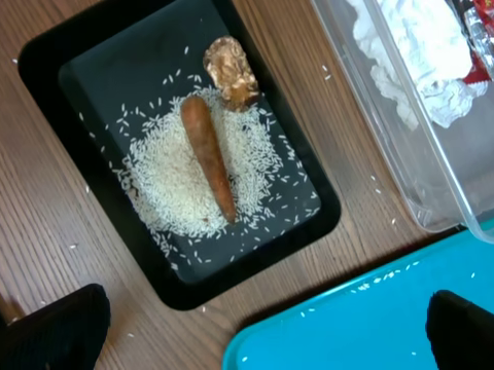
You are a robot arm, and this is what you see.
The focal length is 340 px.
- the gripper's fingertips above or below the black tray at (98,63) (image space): below
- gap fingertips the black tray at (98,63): 30.9cm
